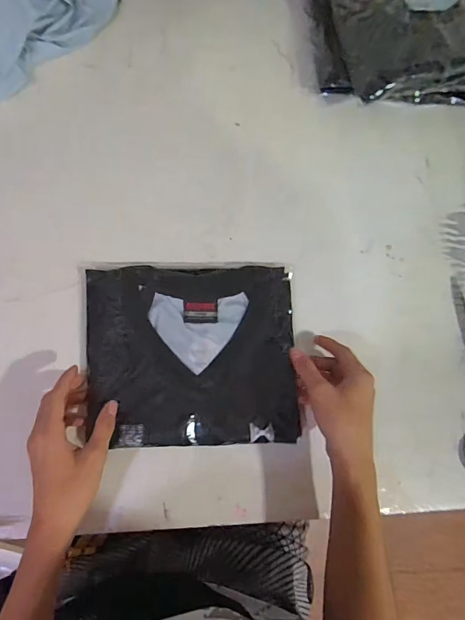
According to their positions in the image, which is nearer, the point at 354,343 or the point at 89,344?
the point at 89,344

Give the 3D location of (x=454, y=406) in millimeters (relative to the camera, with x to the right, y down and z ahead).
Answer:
(271, 125, 501)

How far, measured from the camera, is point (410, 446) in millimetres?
479

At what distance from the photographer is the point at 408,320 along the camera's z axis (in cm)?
52.0

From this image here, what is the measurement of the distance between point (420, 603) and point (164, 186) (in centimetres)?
154.4

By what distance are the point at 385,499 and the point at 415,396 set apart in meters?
0.132

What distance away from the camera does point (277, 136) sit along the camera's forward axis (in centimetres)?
53.1

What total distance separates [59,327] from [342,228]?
0.372 meters

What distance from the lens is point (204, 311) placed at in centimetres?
45.0

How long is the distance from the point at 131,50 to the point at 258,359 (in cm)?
43.9

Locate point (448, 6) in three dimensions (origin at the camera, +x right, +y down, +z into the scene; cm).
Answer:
(25.7, -36.5, 56.3)

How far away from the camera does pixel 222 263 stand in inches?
18.60

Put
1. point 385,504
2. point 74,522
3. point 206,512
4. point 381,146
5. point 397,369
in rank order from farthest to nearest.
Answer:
1. point 381,146
2. point 397,369
3. point 385,504
4. point 206,512
5. point 74,522

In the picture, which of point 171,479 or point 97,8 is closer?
point 171,479

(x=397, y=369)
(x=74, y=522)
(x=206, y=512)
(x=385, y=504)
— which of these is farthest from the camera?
(x=397, y=369)

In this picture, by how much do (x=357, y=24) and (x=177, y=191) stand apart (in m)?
0.298

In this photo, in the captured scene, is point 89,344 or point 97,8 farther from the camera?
point 97,8

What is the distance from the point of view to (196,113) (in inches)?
21.28

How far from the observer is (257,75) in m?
0.574

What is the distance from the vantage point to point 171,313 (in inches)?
17.35

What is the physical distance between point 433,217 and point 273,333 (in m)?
0.286

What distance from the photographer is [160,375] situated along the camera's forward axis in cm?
42.2

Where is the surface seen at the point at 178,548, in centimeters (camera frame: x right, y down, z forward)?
(-6.5, 29.1, 42.4)
